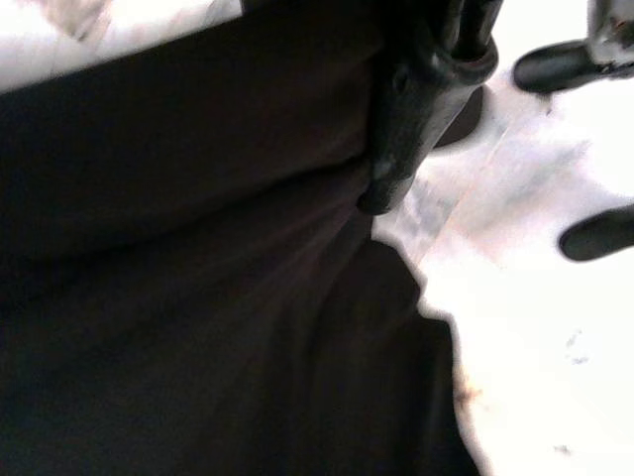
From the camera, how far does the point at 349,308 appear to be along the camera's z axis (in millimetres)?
135

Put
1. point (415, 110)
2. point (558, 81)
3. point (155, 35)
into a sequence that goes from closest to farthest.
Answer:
point (415, 110), point (558, 81), point (155, 35)

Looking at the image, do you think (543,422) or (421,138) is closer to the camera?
(421,138)

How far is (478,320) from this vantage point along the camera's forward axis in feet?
2.29

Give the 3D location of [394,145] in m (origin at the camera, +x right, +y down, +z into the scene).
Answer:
(0.015, -0.018, 0.074)

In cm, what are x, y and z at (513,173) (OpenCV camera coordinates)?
(31.7, -11.1, 63.0)

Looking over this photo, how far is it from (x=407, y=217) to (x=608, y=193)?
306 mm

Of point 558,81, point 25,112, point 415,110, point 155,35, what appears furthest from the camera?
point 155,35

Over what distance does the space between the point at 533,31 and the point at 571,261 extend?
1.182 ft

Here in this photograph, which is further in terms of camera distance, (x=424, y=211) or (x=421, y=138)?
(x=424, y=211)

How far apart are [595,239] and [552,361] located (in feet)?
0.76

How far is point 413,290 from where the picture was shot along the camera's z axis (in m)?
0.16

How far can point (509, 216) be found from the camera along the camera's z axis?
645 millimetres

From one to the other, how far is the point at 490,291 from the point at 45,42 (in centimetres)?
104.9

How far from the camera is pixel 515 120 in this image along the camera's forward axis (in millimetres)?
614

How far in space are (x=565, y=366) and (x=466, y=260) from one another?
0.25m

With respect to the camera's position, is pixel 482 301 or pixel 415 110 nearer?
pixel 415 110

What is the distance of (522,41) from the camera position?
59.0cm

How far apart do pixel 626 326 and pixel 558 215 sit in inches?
8.56

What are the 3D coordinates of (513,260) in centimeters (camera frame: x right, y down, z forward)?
(33.2, 3.1, 65.9)

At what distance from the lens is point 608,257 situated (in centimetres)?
62.1

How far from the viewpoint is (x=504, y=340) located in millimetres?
695

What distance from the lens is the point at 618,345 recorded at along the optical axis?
0.65m
